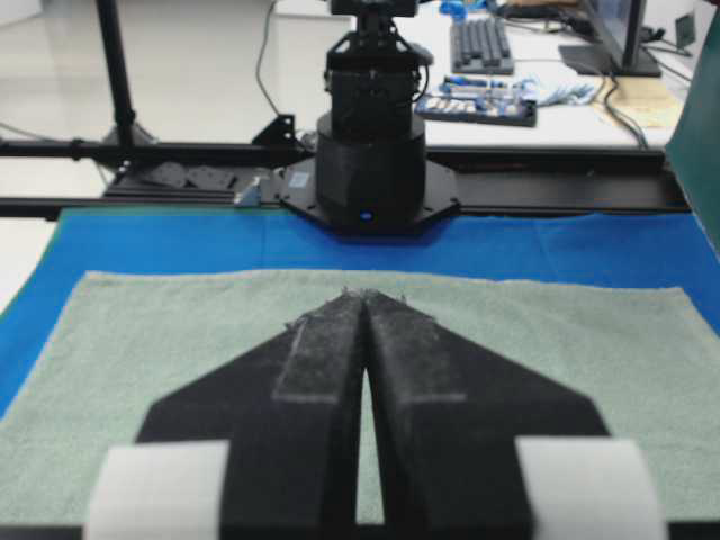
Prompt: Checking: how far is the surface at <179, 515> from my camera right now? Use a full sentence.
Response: The surface at <179, 515> sits 7.7 centimeters from the camera.

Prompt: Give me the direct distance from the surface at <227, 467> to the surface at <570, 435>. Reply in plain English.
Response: Straight-line distance, the surface at <227, 467> to the surface at <570, 435>: 3.7 centimeters.

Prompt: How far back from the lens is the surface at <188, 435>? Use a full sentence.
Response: Relative to the camera, the surface at <188, 435> sits at a depth of 8.0 centimeters.

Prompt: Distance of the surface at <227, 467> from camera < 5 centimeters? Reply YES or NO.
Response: NO.

